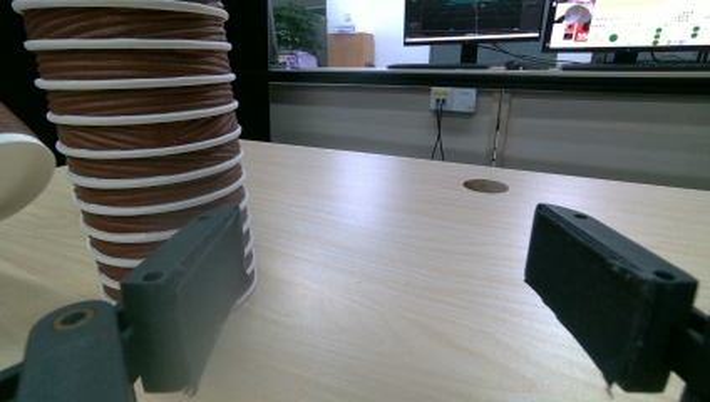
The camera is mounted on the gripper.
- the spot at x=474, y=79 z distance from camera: 1.279 meters.
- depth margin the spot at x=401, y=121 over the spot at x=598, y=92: 0.348 meters.
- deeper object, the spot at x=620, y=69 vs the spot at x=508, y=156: The spot at x=508, y=156.
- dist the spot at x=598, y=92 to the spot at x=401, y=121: 0.686 meters.
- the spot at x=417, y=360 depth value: 0.175 meters.
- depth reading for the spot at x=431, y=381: 0.164 meters.
